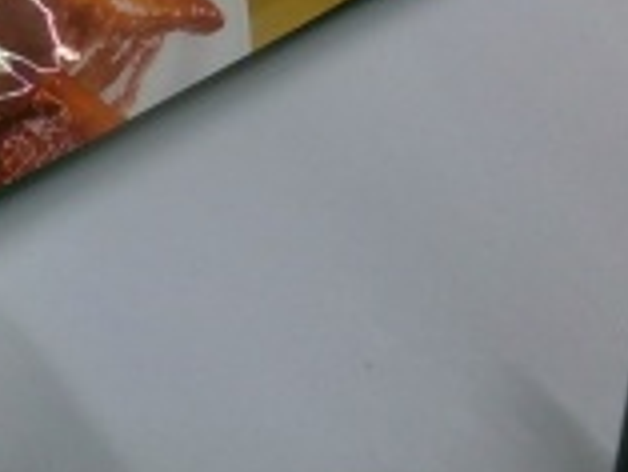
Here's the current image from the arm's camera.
How much distance separates the camera from pixel <114, 118>?
Around 128 mm.
How far is pixel <58, 90> from where the picture was taken?
Around 127 mm.
How far apart, point to point, are pixel <114, 118> and pixel <94, 90>?
Around 5 mm.
